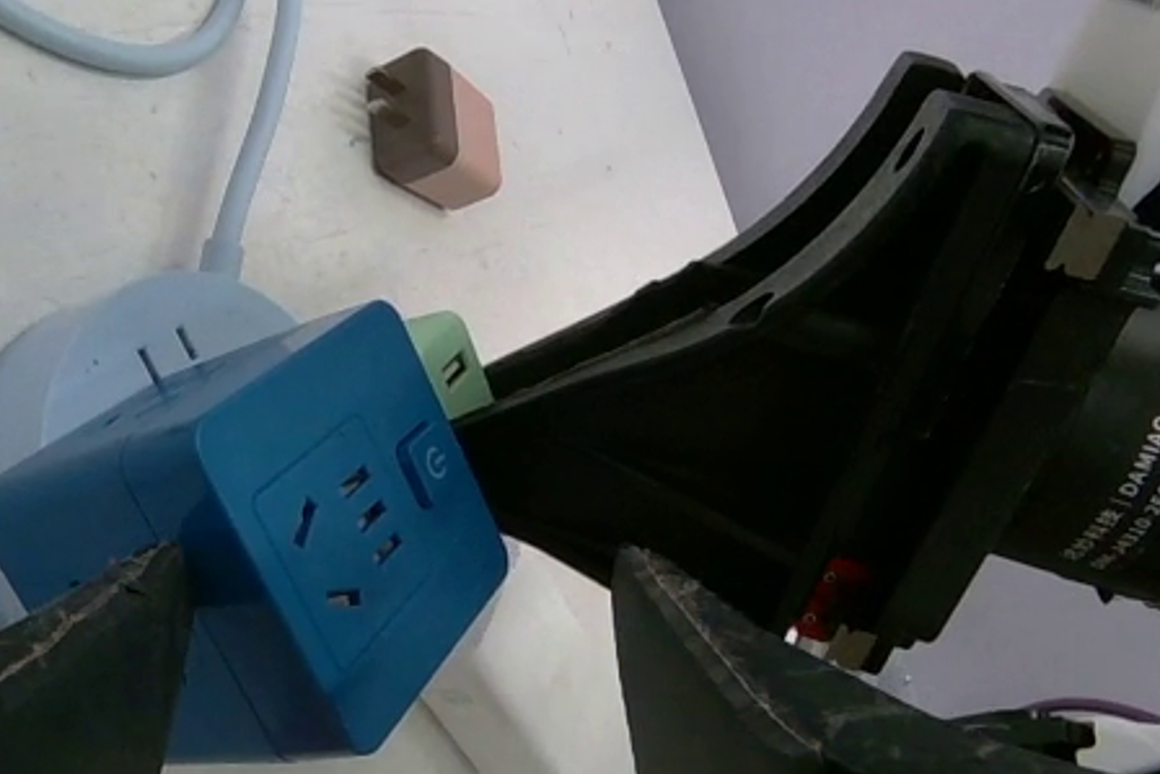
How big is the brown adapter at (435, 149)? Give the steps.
Real size ≈ 5.2 cm
Edges: (425, 49), (441, 204)
Size in pixels = sqrt((441 - 425)^2 + (204 - 49)^2) = 156 px
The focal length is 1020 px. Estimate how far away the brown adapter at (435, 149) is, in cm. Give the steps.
Depth = focal length * real size / size in pixels = 1020 * 5.2 / 156 = 34.0 cm
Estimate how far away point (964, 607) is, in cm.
78.6
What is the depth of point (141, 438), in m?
0.148
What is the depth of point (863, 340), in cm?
15.8
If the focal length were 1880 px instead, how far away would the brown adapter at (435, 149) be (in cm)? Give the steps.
Depth = focal length * real size / size in pixels = 1880 * 5.2 / 156 = 62.7 cm
